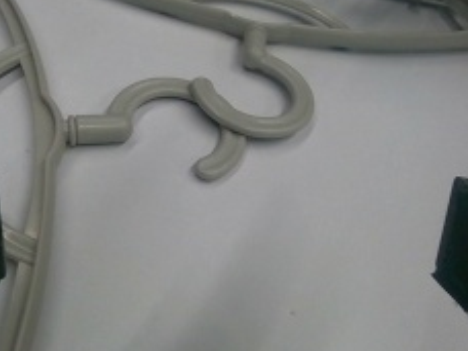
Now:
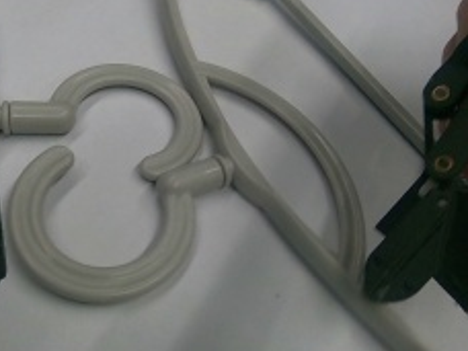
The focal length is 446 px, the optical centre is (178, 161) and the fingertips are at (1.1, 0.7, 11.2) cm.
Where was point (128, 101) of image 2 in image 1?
[174, 110]
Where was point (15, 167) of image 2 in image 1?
[85, 174]
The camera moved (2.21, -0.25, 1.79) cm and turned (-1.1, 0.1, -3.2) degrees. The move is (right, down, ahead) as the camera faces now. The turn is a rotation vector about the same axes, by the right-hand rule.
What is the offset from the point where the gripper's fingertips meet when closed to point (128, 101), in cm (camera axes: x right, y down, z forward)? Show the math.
In image 1: (174, 110)
Lens distortion: small
Without the rotation = (174, 110) rotated by (1.1, -0.1, 3.2) degrees = (176, 101)
Disparity in x = 176 - 128 = 48 px
Pixels from centre = 176 - 178 = -2 px
Depth = (focal length * move right - pixels from centre * move ahead) / disparity = (446 * 2.21 - (-2) * 1.79) / 48 = (985.66 - (-3.58)) / 48 = 989.24 / 48 = 20.6 cm
Right of the camera = (x - centre x) * depth / focal length = (128 - 178) * 20.6 / 446 = -2.3 cm
Down from the camera = (y - centre y) * depth / focal length = (101 - 161) * 20.6 / 446 = -2.8 cm
Offset = (right, down, depth) - fingertips = (-2.3, -2.8, 20.6) - (1.1, 0.7, 11.2) = (-3.4, -3.5, 9.4) cm
Would closing now pinch that exact spot? no
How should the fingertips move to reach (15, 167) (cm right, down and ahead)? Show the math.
In image 1: (85, 174)
Lens distortion: small
Without the rotation = (85, 174) rotated by (1.1, -0.1, 3.2) degrees = (84, 160)
Disparity in x = 84 - 15 = 69 px
Pixels from centre = 84 - 178 = -94 px
Depth = (focal length * move right - pixels from centre * move ahead) / disparity = (446 * 2.21 - (-94) * 1.79) / 69 = (985.66 - (-168.26)) / 69 = 1153.92 / 69 = 16.7 cm
Right of the camera = (x - centre x) * depth / focal length = (15 - 178) * 16.7 / 446 = -6.1 cm
Down from the camera = (y - centre y) * depth / focal length = (167 - 161) * 16.7 / 446 = 0.2 cm
Offset = (right, down, depth) - fingertips = (-6.1, 0.2, 16.7) - (1.1, 0.7, 11.2) = (-7.2, -0.5, 5.5) cm
Would closing now pinch that exact spot? no
